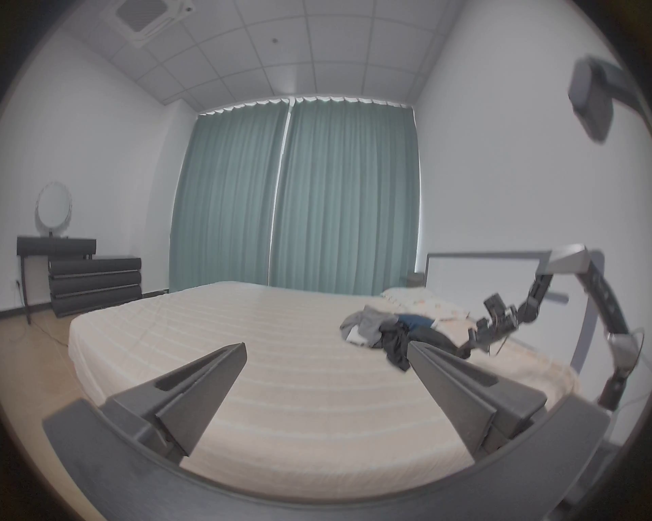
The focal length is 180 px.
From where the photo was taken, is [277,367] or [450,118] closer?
[277,367]

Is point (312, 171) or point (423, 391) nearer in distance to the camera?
point (423, 391)

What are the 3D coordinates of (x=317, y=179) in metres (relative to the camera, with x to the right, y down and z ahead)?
(-0.091, -0.944, 1.946)

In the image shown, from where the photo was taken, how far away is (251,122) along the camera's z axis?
77.18 inches

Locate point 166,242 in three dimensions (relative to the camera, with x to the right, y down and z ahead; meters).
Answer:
(-2.288, -0.259, 1.998)

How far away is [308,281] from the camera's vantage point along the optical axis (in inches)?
78.23

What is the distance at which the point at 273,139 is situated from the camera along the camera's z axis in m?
1.953

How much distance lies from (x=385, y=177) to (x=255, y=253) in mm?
1782

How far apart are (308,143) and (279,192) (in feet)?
2.356

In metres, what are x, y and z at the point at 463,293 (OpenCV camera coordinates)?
(0.957, 0.232, 1.010)

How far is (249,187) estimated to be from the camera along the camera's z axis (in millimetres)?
1989

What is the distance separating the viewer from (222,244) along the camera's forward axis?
202.9cm

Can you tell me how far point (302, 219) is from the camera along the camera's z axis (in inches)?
77.59

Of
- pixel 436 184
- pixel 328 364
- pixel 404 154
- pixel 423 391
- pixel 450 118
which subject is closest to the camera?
pixel 423 391

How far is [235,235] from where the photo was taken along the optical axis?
2.016m

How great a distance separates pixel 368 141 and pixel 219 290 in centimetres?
228.8

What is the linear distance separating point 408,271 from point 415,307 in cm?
102.5

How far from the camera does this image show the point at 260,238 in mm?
1998

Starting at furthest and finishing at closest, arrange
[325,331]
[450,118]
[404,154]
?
[404,154] → [450,118] → [325,331]

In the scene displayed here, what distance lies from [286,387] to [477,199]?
146.2 cm

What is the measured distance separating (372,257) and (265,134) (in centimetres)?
210.4

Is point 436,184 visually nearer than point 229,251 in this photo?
Yes

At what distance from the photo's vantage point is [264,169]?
1971mm
